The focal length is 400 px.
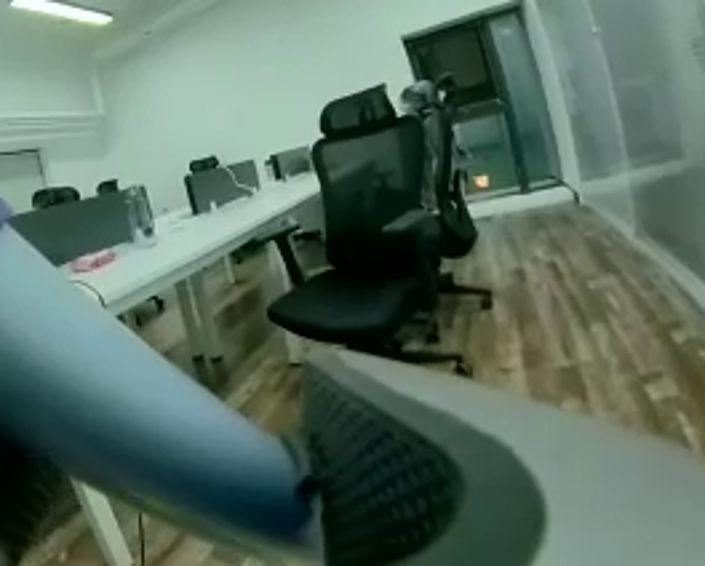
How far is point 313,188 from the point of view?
2.427 metres

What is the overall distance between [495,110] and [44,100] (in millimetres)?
4997

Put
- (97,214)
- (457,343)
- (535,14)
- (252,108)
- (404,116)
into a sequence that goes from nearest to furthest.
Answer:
(97,214), (404,116), (457,343), (535,14), (252,108)

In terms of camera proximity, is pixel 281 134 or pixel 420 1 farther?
pixel 281 134

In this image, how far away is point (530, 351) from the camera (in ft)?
6.115

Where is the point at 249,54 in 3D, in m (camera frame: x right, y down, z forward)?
(-0.956, -2.394, 3.754)

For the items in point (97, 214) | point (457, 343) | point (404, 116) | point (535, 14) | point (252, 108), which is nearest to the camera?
point (97, 214)

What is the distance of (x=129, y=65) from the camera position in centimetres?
395.7

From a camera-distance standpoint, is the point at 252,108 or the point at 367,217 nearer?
the point at 367,217

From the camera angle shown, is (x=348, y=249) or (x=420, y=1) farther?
(x=420, y=1)

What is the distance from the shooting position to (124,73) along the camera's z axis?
157.79 inches

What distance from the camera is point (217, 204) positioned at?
7.749ft

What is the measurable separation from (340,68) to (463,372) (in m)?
3.145

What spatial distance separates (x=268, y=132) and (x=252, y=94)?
1.479 feet

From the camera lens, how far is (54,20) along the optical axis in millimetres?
3164

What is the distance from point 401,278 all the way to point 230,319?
5.475 ft

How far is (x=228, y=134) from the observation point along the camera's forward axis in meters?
4.164

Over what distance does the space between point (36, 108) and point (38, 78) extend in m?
0.385

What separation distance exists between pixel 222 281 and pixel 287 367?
1884 mm

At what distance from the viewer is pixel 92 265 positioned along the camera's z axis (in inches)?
48.46

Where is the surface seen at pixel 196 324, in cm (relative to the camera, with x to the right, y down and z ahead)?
(-84.5, 26.3, 221.4)

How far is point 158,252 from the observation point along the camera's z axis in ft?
4.515

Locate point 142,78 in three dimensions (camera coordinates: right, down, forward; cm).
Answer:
(-244.2, -245.3, 401.1)
